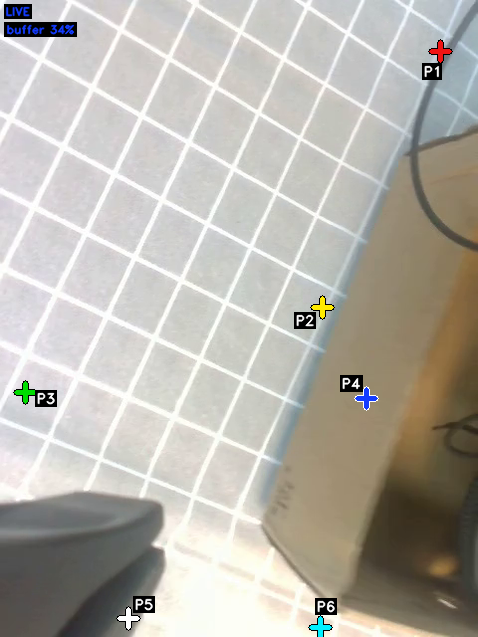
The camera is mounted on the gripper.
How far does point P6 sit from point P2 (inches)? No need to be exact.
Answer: The distance is about 10 in.
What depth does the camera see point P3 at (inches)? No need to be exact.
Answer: Roughly 17 in from the viewpoint.
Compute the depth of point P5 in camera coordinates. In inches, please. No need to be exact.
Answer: Its depth is about 4 in.
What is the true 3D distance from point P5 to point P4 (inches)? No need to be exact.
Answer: 12 in or so.
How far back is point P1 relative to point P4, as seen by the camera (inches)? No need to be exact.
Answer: by 5 in
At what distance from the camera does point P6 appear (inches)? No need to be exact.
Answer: Roughly 19 in.
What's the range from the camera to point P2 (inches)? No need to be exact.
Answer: Looks like 19 in.
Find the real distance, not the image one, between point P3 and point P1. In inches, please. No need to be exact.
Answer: It's about 17 in.
